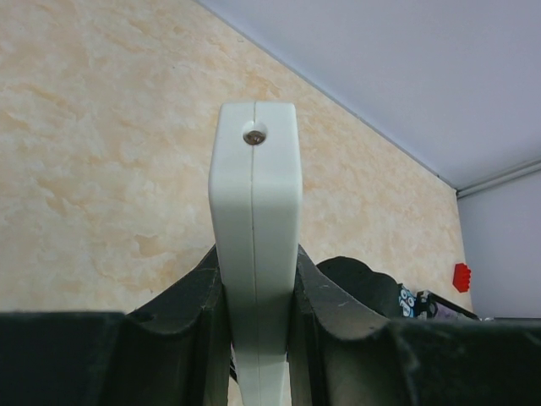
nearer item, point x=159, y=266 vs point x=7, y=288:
Point x=7, y=288
